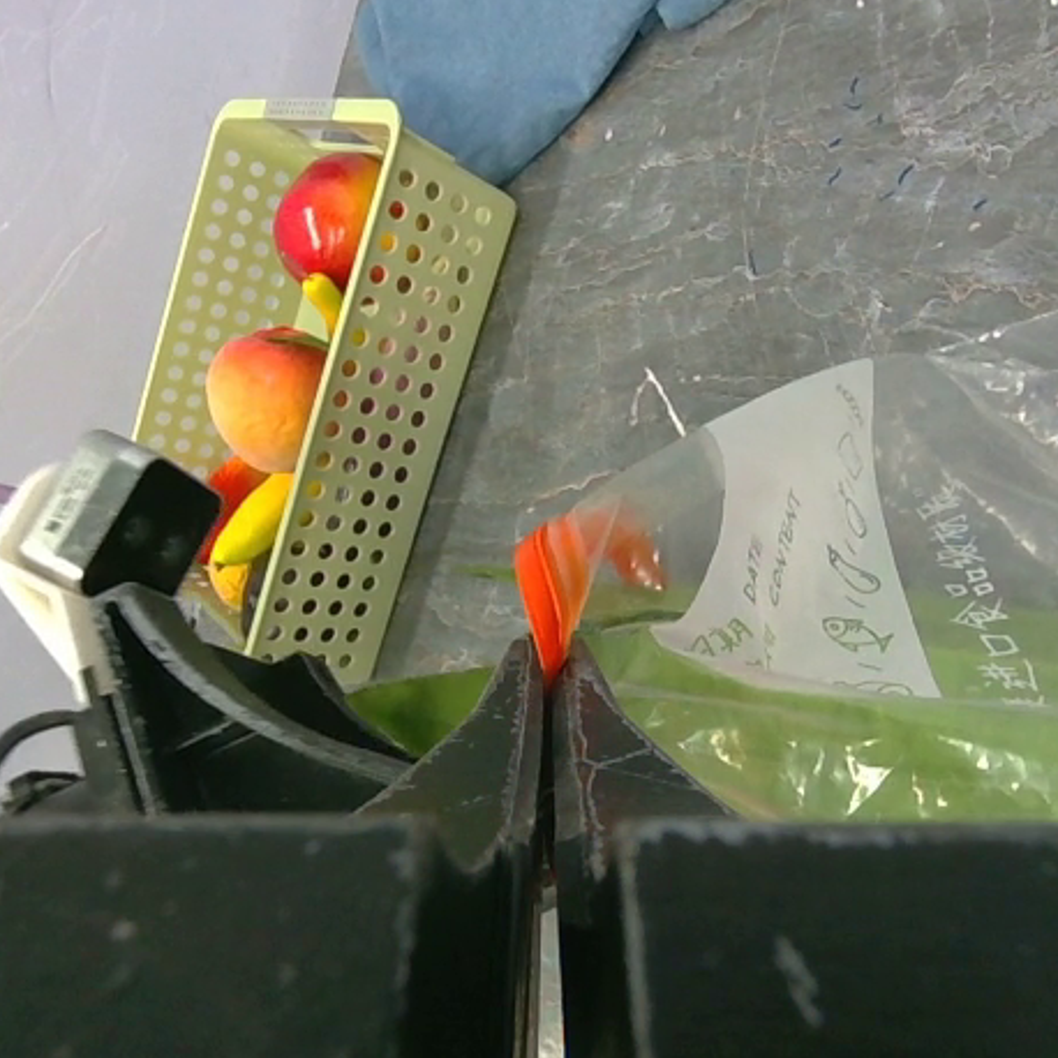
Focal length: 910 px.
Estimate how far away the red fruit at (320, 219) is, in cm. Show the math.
Physical size ≈ 6.9 cm
Edge pixels: (301, 282), (341, 152)
Size in the image = √((341 − 301)² + (282 − 152)²) = 136 px
Depth = focal length × physical size / size in the image = 910 × 6.9 / 136 = 46.2 cm
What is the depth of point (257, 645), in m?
0.431
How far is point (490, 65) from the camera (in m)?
0.472
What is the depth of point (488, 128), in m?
0.462
